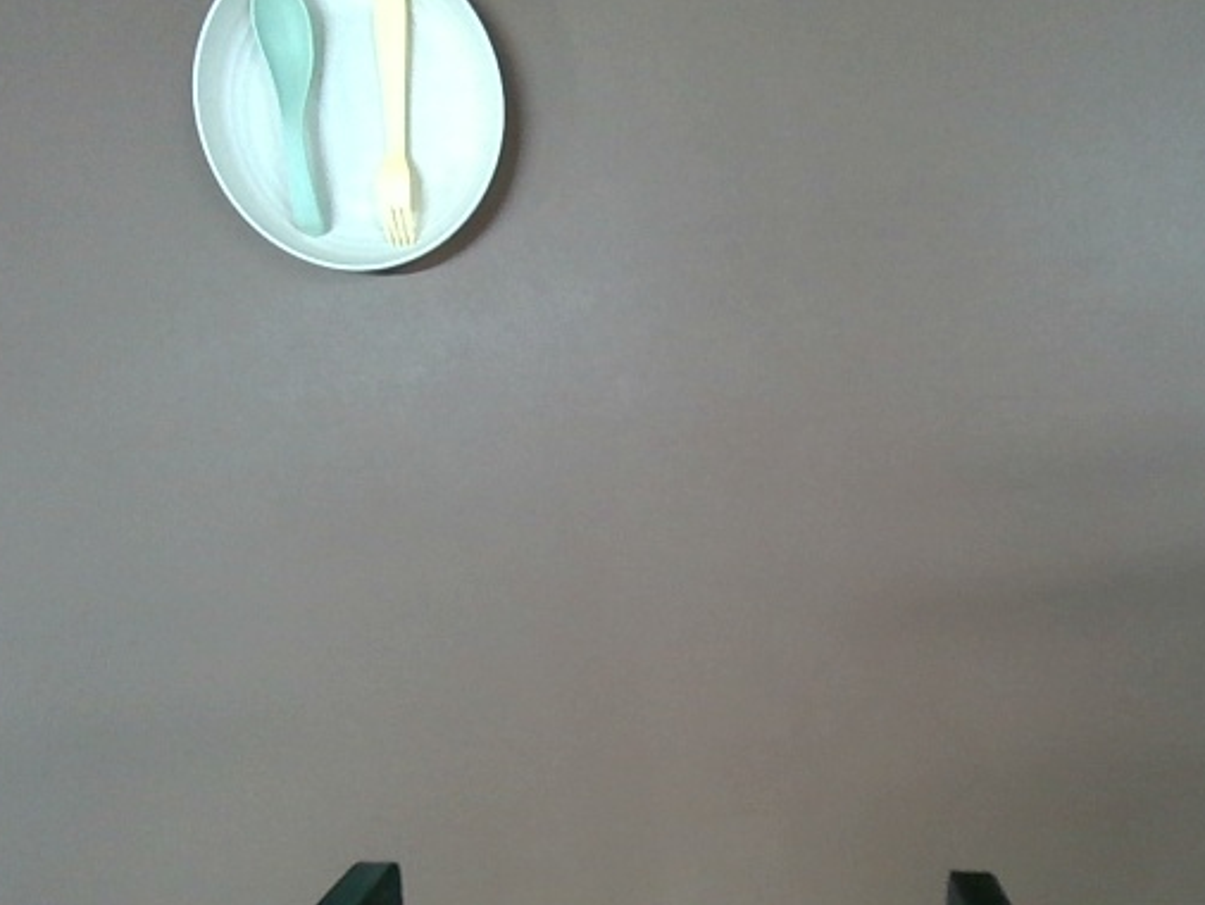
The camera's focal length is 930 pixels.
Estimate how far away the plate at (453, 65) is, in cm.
61.4
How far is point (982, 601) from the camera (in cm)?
65.7
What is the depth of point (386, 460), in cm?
64.8
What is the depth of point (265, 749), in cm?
69.6
